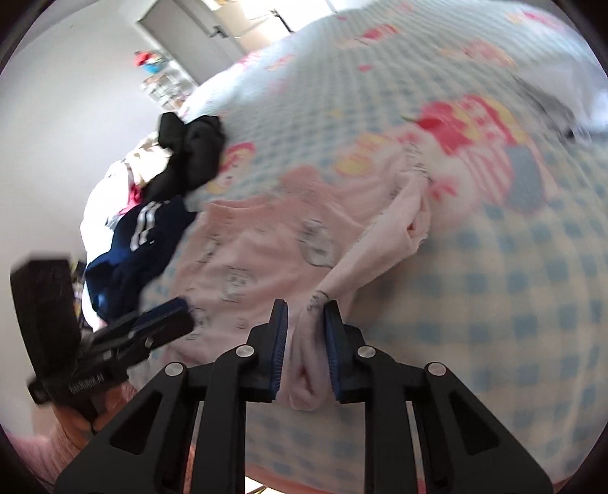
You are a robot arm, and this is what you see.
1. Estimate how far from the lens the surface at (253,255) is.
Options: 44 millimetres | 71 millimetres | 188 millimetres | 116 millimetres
188 millimetres
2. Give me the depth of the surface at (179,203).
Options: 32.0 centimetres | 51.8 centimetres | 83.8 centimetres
32.0 centimetres
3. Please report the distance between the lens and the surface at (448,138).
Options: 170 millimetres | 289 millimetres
170 millimetres
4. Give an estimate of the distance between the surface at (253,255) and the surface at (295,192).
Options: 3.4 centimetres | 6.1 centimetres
6.1 centimetres
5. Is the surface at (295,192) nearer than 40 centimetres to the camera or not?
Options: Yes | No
Yes
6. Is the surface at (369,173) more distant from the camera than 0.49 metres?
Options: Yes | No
No
